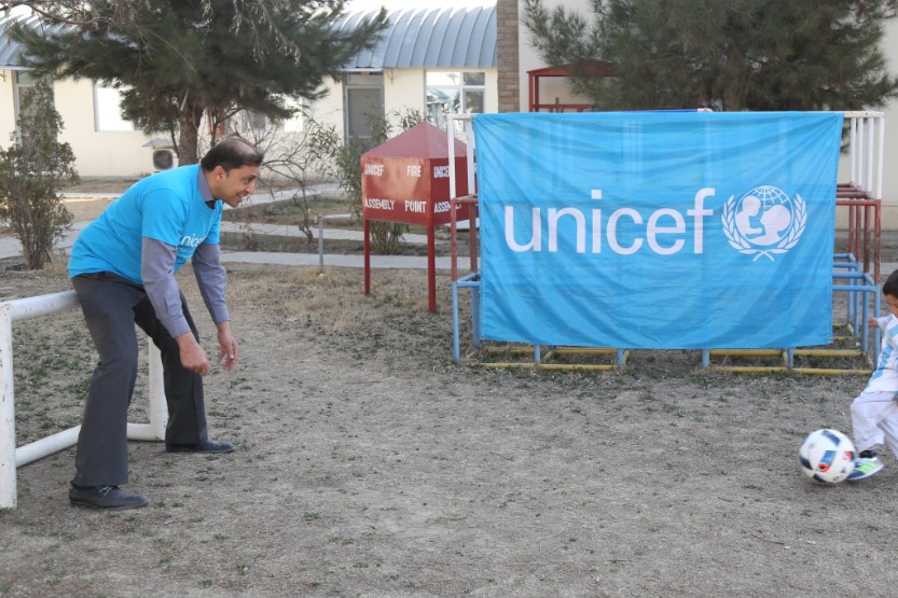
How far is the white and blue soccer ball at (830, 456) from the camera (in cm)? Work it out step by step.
Endpoints: (798, 456), (855, 456)
Actual size ~ 28.1 cm
Size in the image = 855 - 798 = 57 px
Focal length ~ 1060 px
Depth = focal length * actual size / size in the image = 1060 * 28.1 / 57 = 522.6 cm
